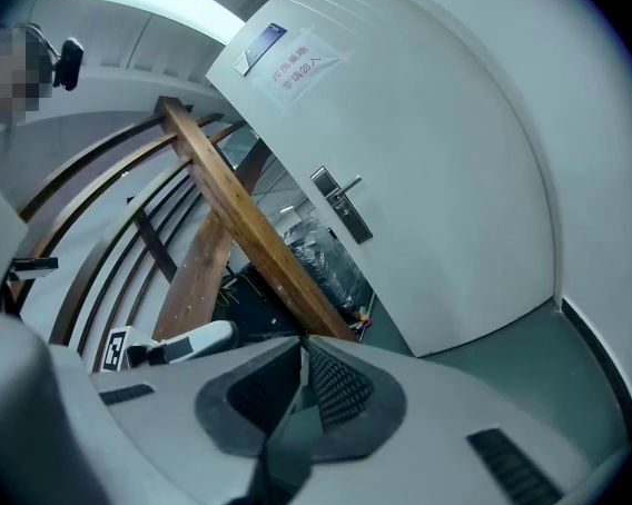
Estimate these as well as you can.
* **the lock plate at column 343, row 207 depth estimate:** 25.2 in
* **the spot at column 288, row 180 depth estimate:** 151.3 in
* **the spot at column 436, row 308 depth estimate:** 26.7 in
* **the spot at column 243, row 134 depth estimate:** 82.4 in
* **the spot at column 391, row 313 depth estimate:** 30.3 in
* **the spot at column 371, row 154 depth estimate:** 21.0 in
